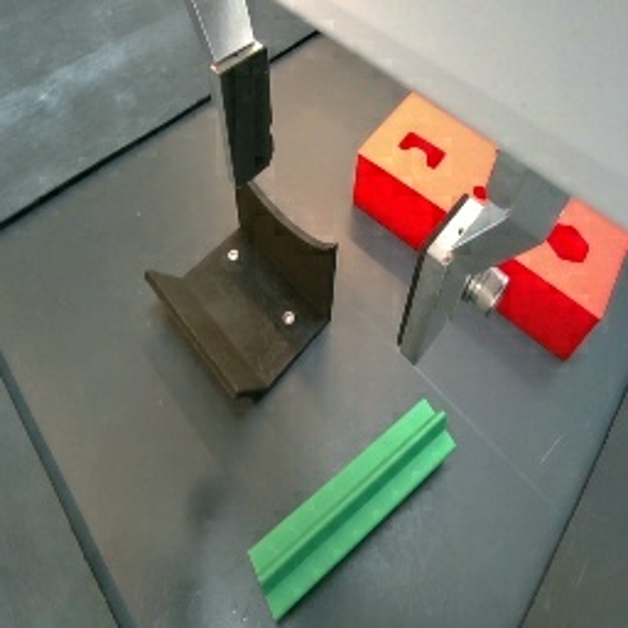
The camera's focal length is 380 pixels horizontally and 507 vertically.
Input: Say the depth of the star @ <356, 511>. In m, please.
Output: 0.250 meters
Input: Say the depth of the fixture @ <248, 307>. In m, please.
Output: 0.340 meters
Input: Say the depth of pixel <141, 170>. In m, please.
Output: 0.429 meters
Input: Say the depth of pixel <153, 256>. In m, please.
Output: 0.374 meters
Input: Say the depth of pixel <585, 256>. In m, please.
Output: 0.321 meters
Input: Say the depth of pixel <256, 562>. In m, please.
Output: 0.236 meters
